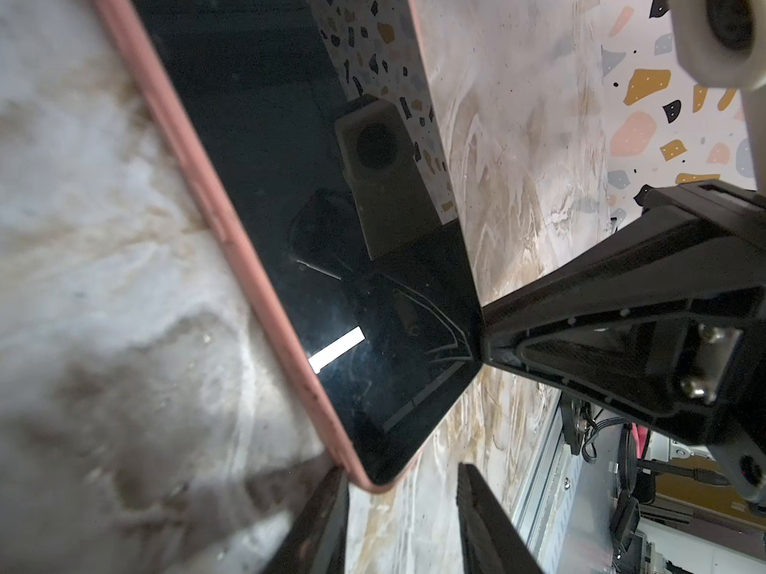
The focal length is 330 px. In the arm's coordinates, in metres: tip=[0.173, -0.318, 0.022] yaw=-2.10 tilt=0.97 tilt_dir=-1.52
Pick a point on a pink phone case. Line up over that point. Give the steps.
Pink phone case: at (299, 377)
Spot straight below the gripper: (384, 484)
Error right in the image ≈ -0.026 m
Error up in the image ≈ 0.034 m
Image right, in the arm's axes = (cos(yaw), sin(yaw)) = (cos(-2.10), sin(-2.10)) = (-0.505, -0.863)
Image up, in the arm's axes = (-sin(yaw), cos(yaw)) = (0.863, -0.505)
Move = error right × image right + error up × image up = -0.026 × (-0.505, -0.863) + 0.034 × (0.863, -0.505) = (0.042, 0.005) m
Target = tip + move = (0.173, -0.318) + (0.042, 0.005) = (0.215, -0.313) m
Distance to move = √(0.042² + 0.005²) = 0.042 m
Lined up before moving (within 0.02 m)? 0.042 ≥ 0.02, so no
